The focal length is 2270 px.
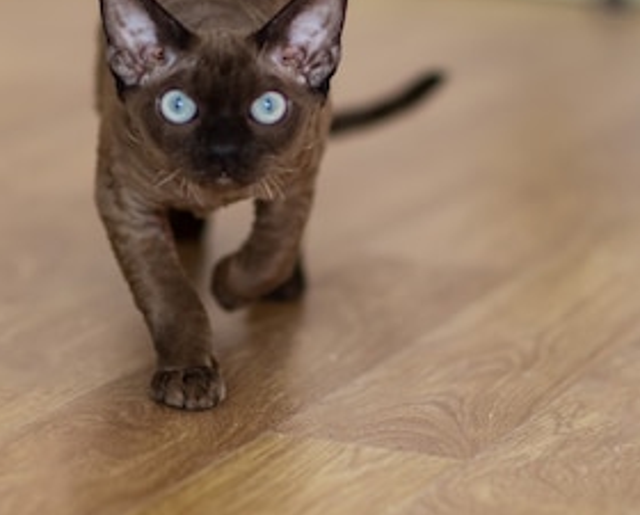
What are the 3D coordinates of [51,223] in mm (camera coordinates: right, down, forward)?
(-325, -41, 2735)

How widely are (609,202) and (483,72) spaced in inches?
32.4

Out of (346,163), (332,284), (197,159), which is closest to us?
(197,159)

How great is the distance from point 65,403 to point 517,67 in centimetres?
184

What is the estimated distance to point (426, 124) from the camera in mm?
3346

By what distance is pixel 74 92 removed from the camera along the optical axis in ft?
11.3

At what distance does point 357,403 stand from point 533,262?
0.58 m

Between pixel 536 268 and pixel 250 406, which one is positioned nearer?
pixel 250 406

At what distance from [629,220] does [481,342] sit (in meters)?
0.57

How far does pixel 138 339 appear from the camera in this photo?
7.59ft

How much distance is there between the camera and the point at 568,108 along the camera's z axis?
3499 mm

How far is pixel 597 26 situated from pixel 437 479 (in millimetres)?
2363

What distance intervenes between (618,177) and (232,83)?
1196 millimetres

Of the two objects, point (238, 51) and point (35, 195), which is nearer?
point (238, 51)

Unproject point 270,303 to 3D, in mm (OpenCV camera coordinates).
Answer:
(-53, 50, 2469)

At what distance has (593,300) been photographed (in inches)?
99.5

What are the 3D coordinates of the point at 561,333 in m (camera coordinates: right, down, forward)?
(0.25, 0.08, 2.41)

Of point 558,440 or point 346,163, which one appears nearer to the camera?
point 558,440

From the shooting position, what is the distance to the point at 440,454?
2016 millimetres

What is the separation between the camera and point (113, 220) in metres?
2.15

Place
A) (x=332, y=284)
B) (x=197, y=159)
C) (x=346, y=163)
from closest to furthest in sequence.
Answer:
1. (x=197, y=159)
2. (x=332, y=284)
3. (x=346, y=163)

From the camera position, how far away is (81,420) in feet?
6.76

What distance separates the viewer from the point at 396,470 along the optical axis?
1968 millimetres
